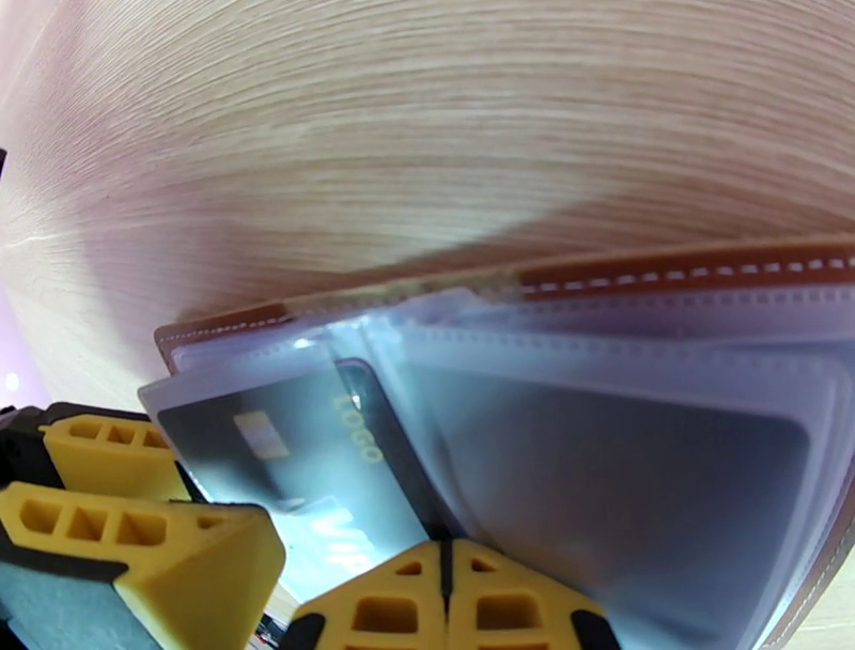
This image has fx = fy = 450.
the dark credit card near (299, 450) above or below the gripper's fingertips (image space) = above
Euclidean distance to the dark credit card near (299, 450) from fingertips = 4.1 centimeters
